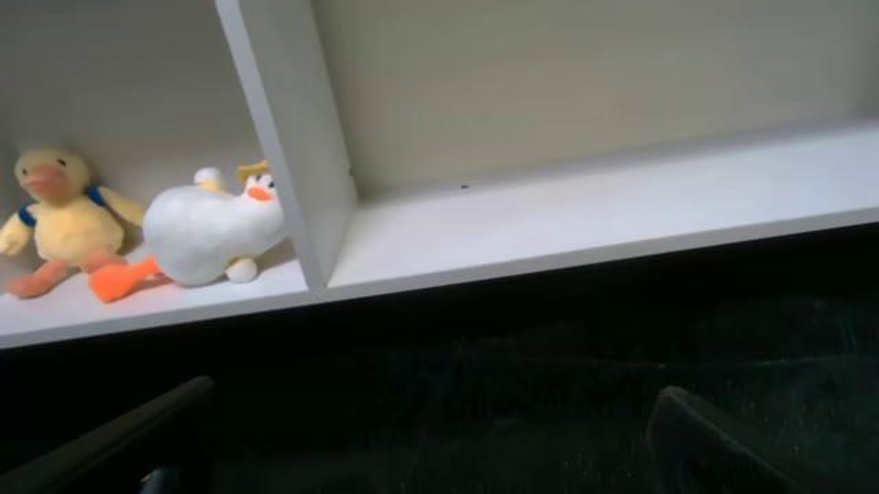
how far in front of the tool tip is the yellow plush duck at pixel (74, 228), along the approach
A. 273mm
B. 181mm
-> A
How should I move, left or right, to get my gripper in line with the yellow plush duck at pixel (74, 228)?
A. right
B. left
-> B
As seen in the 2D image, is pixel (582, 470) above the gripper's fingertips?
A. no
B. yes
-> A
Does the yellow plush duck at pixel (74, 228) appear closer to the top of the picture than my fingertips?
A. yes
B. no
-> A
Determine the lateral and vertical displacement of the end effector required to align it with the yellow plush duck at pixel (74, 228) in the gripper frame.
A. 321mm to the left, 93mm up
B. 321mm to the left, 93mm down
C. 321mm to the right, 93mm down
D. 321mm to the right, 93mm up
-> B
